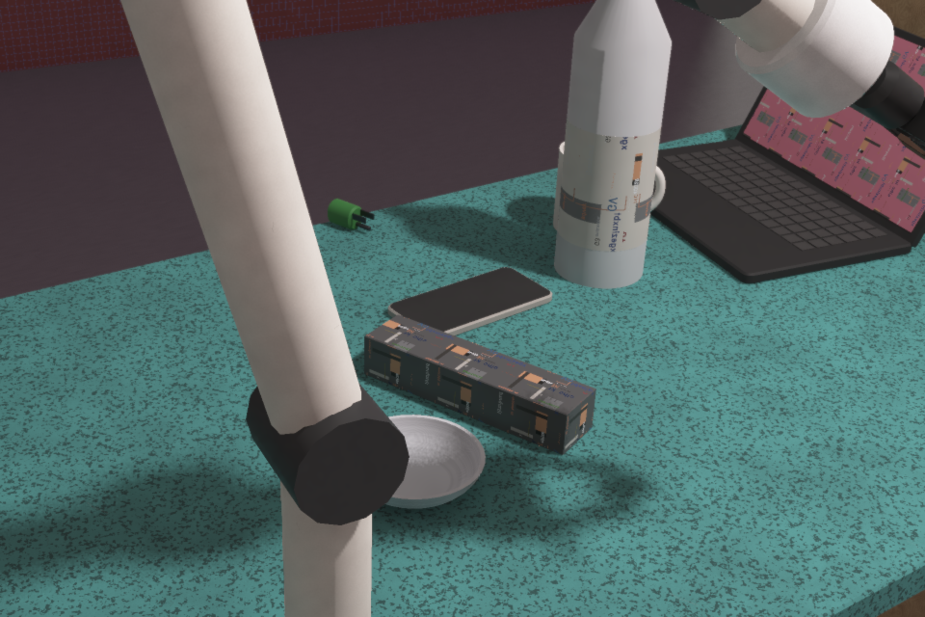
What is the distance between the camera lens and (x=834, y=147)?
141.5 cm

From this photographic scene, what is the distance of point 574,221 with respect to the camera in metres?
1.190

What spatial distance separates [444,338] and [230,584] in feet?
0.981

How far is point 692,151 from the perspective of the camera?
1.504 metres

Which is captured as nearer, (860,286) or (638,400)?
(638,400)

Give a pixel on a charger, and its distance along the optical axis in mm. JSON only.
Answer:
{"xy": [348, 215], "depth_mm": 1286}

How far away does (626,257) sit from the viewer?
1200mm

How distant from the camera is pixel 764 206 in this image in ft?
4.485

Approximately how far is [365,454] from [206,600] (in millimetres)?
245

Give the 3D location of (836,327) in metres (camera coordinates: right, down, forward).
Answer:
(0.346, 0.017, 1.163)

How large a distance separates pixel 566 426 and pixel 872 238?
0.525 meters

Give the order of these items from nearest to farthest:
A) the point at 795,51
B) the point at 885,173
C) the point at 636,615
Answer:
the point at 795,51
the point at 636,615
the point at 885,173

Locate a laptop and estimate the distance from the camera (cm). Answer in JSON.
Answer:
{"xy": [799, 188], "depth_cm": 141.8}

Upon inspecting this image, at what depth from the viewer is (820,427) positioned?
101.5cm

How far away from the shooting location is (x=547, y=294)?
1.177m

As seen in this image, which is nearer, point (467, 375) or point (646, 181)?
point (467, 375)

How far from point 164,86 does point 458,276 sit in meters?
0.718

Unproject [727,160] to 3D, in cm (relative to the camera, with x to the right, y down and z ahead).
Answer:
(31.3, -17.4, 148.2)

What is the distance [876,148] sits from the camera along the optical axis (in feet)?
4.487
